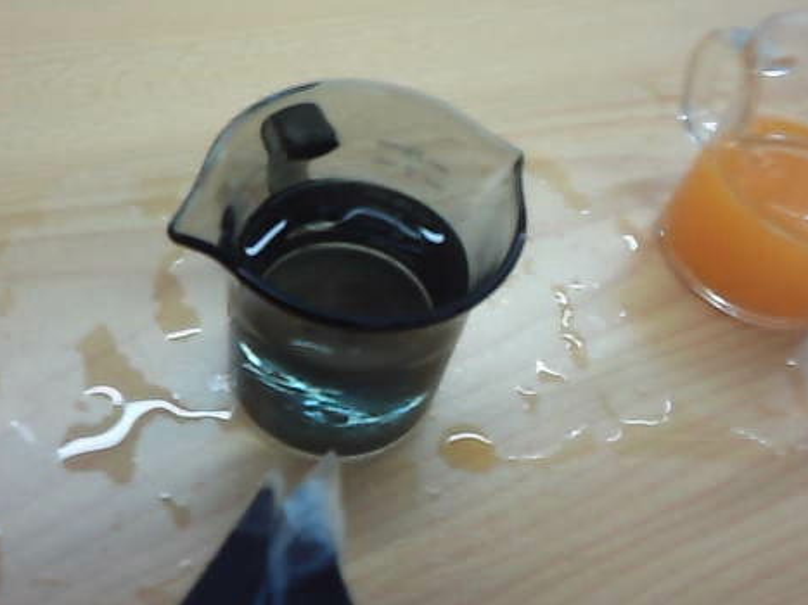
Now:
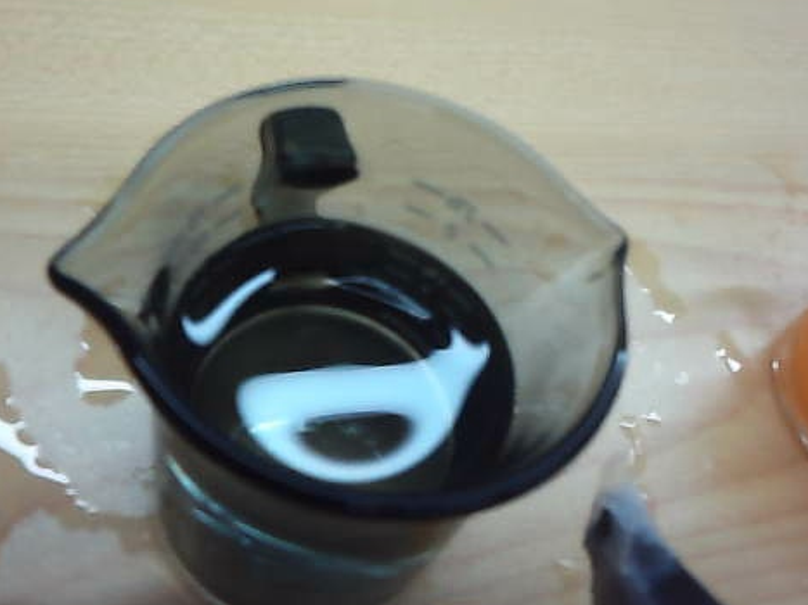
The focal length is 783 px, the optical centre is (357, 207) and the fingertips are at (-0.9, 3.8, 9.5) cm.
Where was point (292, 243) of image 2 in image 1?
[300, 200]
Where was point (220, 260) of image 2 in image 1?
[256, 217]
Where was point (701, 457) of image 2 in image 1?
[614, 304]
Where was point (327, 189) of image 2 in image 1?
[317, 159]
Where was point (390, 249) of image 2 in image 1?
[368, 193]
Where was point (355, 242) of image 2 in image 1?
[343, 192]
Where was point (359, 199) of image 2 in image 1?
[340, 162]
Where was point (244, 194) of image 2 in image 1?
[264, 171]
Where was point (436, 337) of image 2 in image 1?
[410, 246]
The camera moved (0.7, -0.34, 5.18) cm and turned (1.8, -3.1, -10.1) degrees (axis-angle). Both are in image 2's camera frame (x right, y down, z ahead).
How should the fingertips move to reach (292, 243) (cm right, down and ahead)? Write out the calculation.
Match in image 1: (300, 200)
Lens distortion: small
With the camera's turn undone = (300, 200) rotated by (-1.8, 3.1, 10.1) degrees = (342, 218)
Parallax in x = 342 - 292 = 50 px
Pixels from centre = 342 - 357 = -15 px
Depth = (focal length * move right - pixels from centre * move ahead) / parallax = (783 * 0.7 - (-15) * 5.18) / 50 = (548.1 - (-77.7)) / 50 = 625.8 / 50 = 12.5 cm
Right of the camera = (x - centre x) * depth / focal length = (292 - 357) * 12.5 / 783 = -1.0 cm
Down from the camera = (y - centre y) * depth / focal length = (243 - 207) * 12.5 / 783 = 0.6 cm
From the fingertips = (right, down, depth) - fingertips = (-1.0, 0.6, 12.5) - (-0.9, 3.8, 9.5) = (-0.1, -3.2, 3.0) cm
If I closed now, would that point be between the fingertips? no
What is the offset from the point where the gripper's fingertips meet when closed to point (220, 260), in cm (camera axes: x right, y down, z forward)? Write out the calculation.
Match in image 1: (256, 217)
Lens distortion: small
With the camera's turn undone = (256, 217) rotated by (-1.8, 3.1, 10.1) degrees = (296, 227)
Parallax in x = 296 - 220 = 76 px
Pixels from centre = 296 - 357 = -61 px
Depth = (focal length * move right - pixels from centre * move ahead) / parallax = (783 * 0.7 - (-61) * 5.18) / 76 = (548.1 - (-315.98)) / 76 = 864.08 / 76 = 11.4 cm
Right of the camera = (x - centre x) * depth / focal length = (220 - 357) * 11.4 / 783 = -2.0 cm
Down from the camera = (y - centre y) * depth / focal length = (260 - 207) * 11.4 / 783 = 0.8 cm
From the fingertips = (right, down, depth) - fingertips = (-2.0, 0.8, 11.4) - (-0.9, 3.8, 9.5) = (-1.1, -3.0, 1.9) cm
If I closed now, would that point be between the fingertips? no
